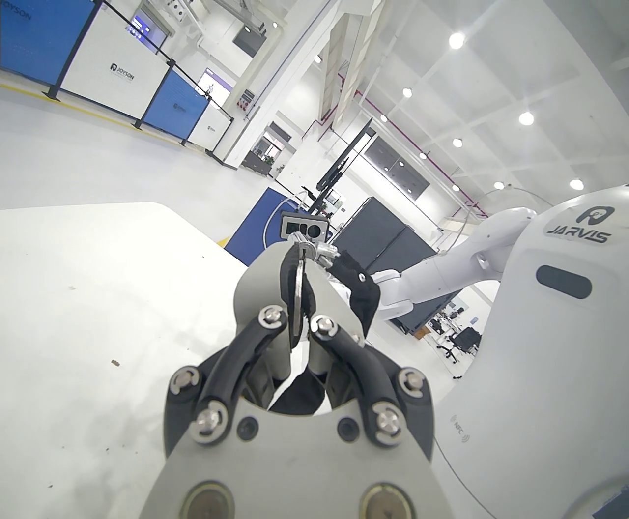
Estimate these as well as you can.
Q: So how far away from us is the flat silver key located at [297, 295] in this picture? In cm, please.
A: Around 11.6 cm.
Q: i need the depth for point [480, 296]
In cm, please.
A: Around 560.3 cm.
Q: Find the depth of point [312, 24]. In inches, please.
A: Around 154.5 in.
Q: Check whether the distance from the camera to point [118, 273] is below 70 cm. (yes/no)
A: Yes.
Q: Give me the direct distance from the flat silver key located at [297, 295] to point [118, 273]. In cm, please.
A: Around 42.7 cm.
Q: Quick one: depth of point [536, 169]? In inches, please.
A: Around 153.8 in.
